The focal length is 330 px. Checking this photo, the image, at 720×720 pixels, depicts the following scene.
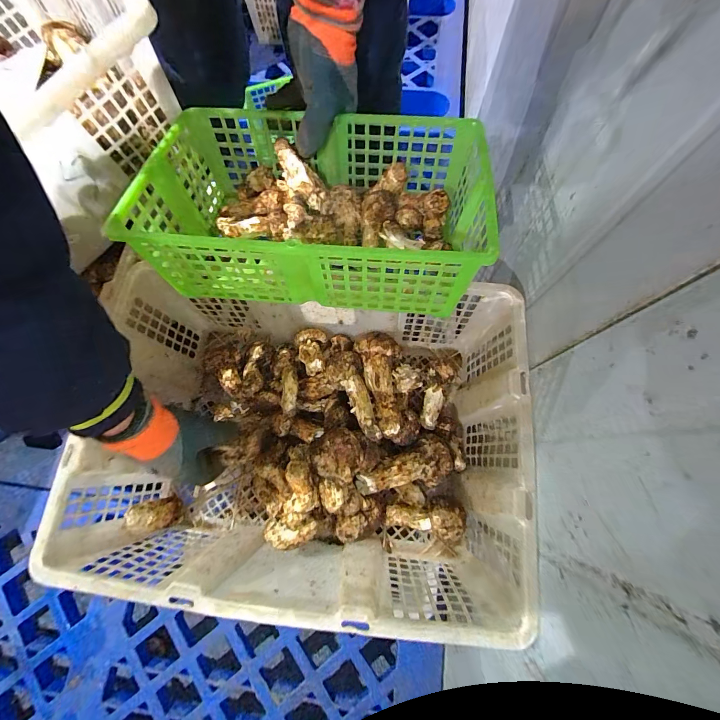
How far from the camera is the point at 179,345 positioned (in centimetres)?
49.4

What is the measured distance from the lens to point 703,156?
0.621ft

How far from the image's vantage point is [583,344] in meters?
0.274

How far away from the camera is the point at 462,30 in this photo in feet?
3.275

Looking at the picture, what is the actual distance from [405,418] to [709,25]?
0.408 metres

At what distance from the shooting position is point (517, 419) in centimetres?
34.4

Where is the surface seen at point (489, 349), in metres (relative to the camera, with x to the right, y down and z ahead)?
(0.170, -0.013, 0.431)

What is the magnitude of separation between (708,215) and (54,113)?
478mm

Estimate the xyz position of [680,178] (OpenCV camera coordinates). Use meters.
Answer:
(0.197, -0.112, 0.203)

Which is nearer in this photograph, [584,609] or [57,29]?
[584,609]

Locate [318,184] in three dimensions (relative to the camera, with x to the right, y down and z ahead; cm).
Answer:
(-5.1, -21.8, 40.9)

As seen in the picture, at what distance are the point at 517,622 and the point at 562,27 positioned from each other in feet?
2.061

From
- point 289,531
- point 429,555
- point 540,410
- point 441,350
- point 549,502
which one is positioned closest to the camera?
point 549,502

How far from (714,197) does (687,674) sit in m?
0.243

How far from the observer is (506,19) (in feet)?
2.044

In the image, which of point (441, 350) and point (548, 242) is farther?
point (441, 350)

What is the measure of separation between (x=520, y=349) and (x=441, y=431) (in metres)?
0.166

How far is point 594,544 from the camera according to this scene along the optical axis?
0.756 feet

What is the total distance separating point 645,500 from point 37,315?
402 mm

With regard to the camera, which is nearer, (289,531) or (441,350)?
(289,531)

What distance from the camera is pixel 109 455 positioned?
1.223 ft

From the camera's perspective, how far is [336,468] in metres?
0.382

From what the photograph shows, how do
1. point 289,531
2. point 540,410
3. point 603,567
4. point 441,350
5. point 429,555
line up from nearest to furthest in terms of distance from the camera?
point 603,567 → point 540,410 → point 289,531 → point 429,555 → point 441,350
